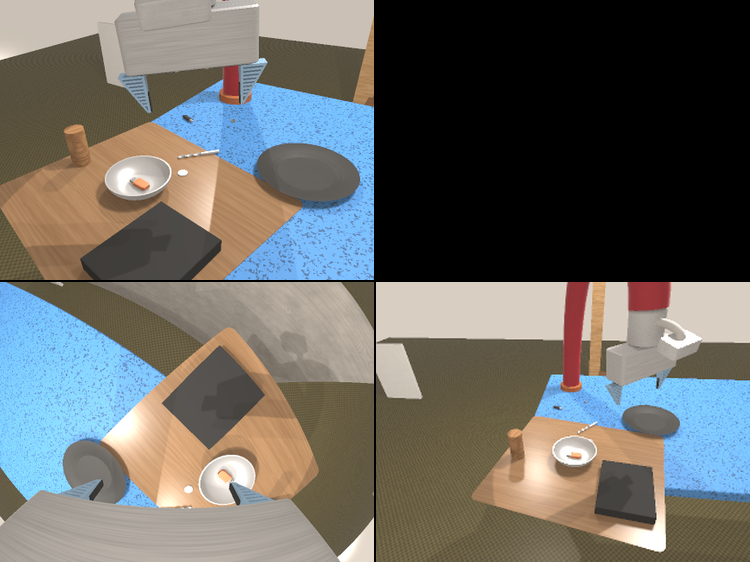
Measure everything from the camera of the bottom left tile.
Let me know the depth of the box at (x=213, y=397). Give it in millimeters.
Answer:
roughly 296 millimeters
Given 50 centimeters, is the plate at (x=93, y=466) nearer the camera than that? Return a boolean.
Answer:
true
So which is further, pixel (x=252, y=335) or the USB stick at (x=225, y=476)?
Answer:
pixel (x=252, y=335)
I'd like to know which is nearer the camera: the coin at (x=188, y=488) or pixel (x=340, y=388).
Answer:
the coin at (x=188, y=488)
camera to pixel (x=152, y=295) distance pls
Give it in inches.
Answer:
roughly 31.1 inches
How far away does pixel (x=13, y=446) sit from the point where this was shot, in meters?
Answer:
roughly 0.346 meters
